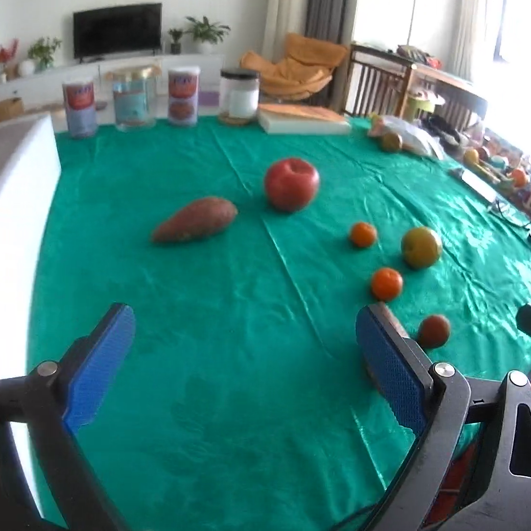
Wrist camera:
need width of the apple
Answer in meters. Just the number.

0.07

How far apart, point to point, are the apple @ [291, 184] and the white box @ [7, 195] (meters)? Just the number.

0.30

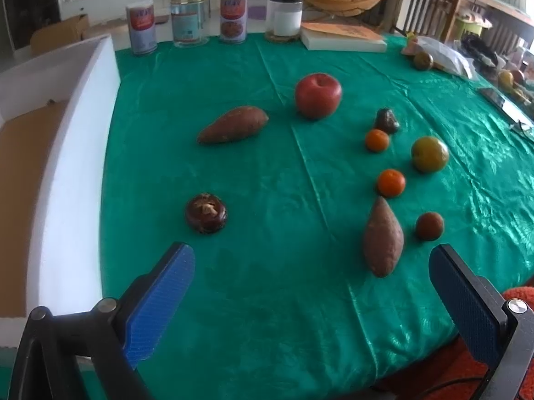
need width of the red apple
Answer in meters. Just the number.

0.07

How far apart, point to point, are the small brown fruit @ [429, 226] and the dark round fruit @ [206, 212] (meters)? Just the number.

0.22

